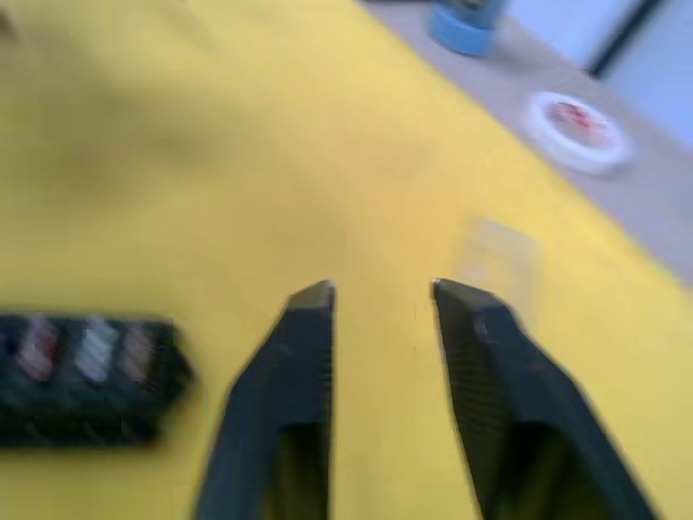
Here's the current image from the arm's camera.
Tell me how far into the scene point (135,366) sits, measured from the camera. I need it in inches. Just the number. 5.9
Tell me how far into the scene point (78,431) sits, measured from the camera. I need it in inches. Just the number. 5.6
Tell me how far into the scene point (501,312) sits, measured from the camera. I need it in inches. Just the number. 2.9
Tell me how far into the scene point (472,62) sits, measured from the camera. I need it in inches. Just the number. 18.2
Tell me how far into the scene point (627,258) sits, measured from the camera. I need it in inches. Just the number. 11.8
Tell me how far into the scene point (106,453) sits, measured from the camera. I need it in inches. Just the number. 6.2
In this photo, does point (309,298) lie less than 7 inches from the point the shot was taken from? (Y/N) Y
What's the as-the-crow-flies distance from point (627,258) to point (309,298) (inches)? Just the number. 11.7
